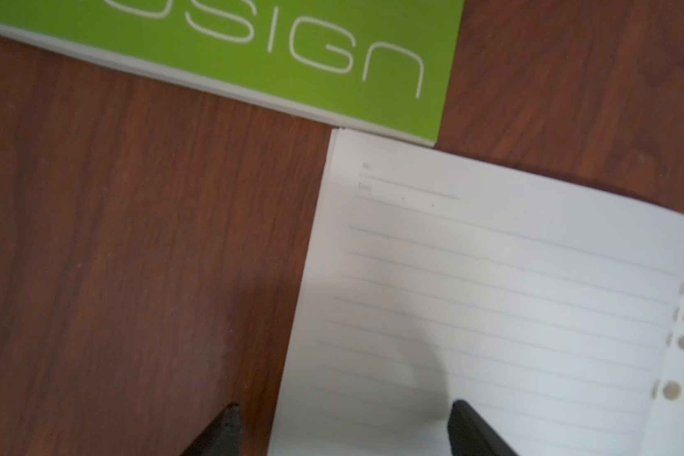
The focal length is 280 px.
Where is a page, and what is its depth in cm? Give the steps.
Position in the image: (491, 283)
Opposite edges: (296, 309), (650, 392)
Apparent size = sqrt((650 - 296)^2 + (392 - 309)^2) = 364 px
Physical size ≈ 14.6 cm
Depth = focal length * physical size / apparent size = 280 * 14.6 / 364 = 11.2 cm
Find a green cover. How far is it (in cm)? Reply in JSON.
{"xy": [219, 39], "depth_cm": 8.5}
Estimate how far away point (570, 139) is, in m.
0.106
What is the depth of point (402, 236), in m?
0.102
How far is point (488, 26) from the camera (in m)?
0.101
